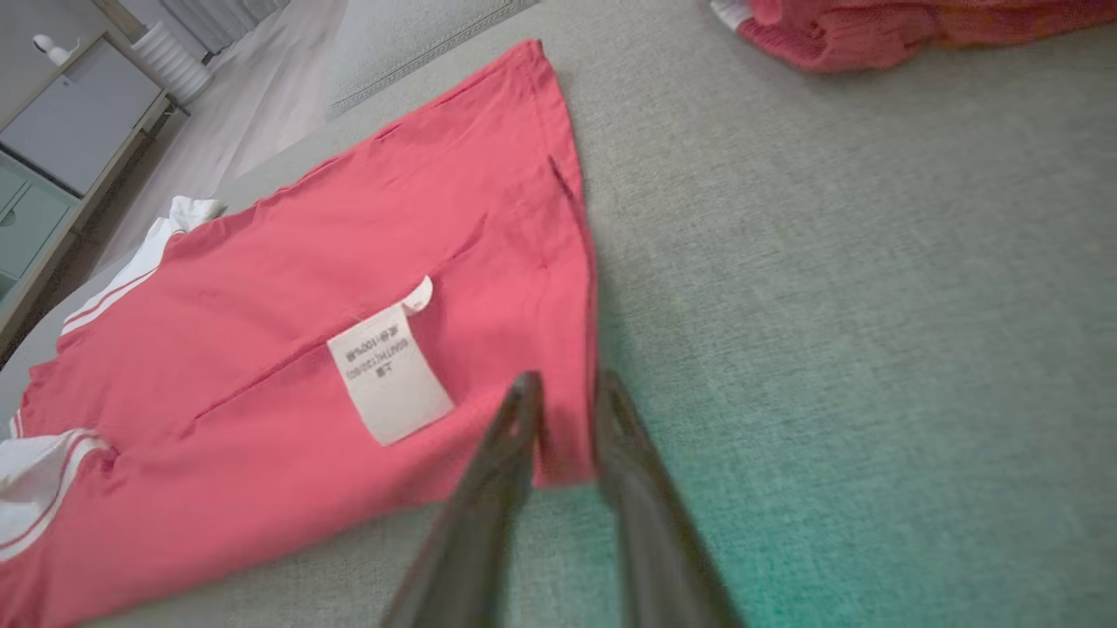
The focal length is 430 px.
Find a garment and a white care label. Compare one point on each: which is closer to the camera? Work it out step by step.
Garment: pixel (242, 467), depth ≈ 16.4 cm
White care label: pixel (397, 393), depth ≈ 12.4 cm
Comparison: 12.4 < 16.4
Answer: white care label
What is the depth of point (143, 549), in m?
0.165
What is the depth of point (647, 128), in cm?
17.7
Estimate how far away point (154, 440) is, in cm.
19.5
